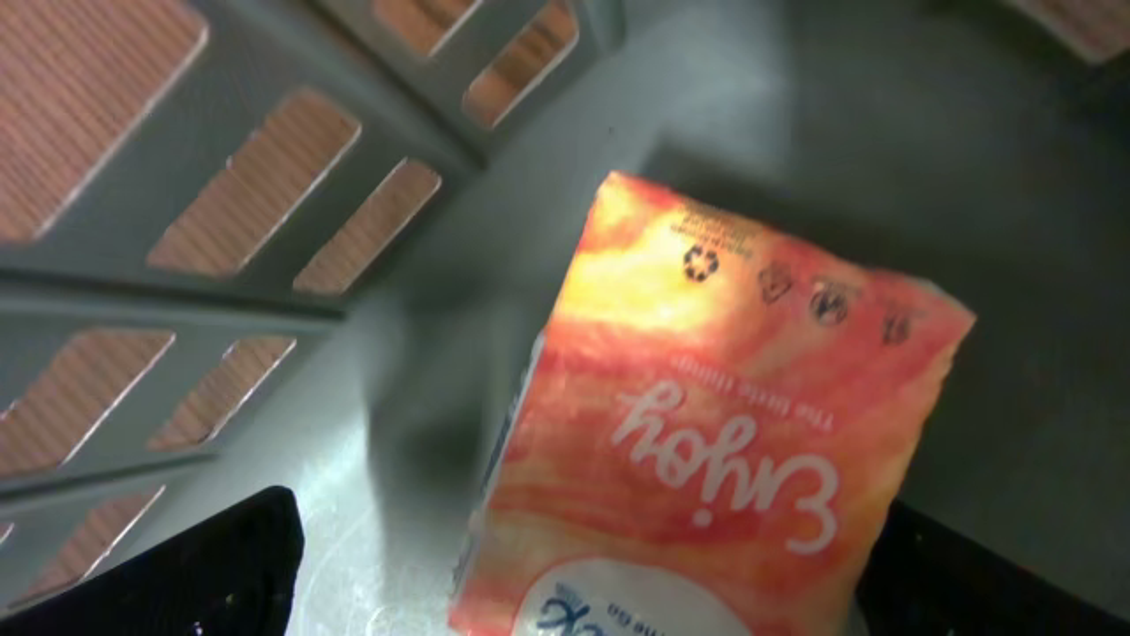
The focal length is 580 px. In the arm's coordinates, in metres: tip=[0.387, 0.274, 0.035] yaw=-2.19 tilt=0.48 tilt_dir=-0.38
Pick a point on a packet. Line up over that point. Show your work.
Packet: at (731, 389)
Spot straight below the gripper: (563, 521)
Gap right in the image ≈ 0.024 m
Gap up in the image ≈ 0.025 m
Image right, in the arm's axes = (cos(yaw), sin(yaw)) = (cos(-2.19), sin(-2.19)) = (-0.580, -0.814)
Image up, in the arm's axes = (-sin(yaw), cos(yaw)) = (0.814, -0.580)
Move = gap right · image right + gap up · image up = 0.024 · (-0.580, -0.814) + 0.025 · (0.814, -0.580) = (0.006, -0.034) m
Goal = tip + move = (0.387, 0.274) + (0.006, -0.034) = (0.393, 0.240) m
Length of the move = √(0.006² + (-0.034)²) = 0.035 m
Lined up already (within 0.02 m)? 0.035 ≥ 0.02, so no
